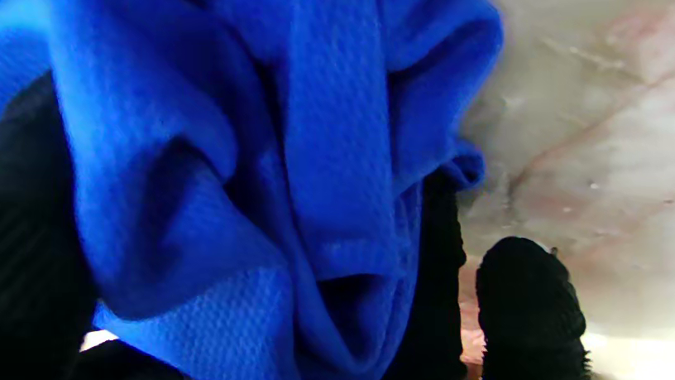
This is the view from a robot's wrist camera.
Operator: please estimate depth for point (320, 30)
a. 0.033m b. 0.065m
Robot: b
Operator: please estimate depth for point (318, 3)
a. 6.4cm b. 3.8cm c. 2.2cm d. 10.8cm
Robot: a
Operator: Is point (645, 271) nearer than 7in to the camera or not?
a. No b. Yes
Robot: b
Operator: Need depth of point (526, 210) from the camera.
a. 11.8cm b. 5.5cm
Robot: a
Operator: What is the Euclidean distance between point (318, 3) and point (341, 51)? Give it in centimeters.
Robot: 0.7cm
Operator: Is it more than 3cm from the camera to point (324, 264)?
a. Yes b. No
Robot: a
